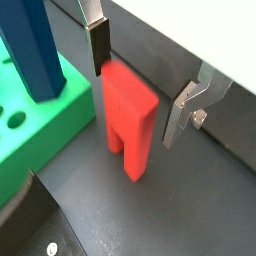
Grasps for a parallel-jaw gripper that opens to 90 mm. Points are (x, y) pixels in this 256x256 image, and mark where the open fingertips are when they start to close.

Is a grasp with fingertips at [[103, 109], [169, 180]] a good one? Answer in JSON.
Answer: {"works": false, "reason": "finger_hits_object"}

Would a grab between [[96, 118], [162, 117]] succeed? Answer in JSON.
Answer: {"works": true}

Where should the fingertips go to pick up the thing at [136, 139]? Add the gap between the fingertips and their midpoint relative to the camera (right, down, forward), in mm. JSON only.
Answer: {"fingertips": [[99, 89], [156, 139]], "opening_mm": 80, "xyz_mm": [0, -13, 168]}

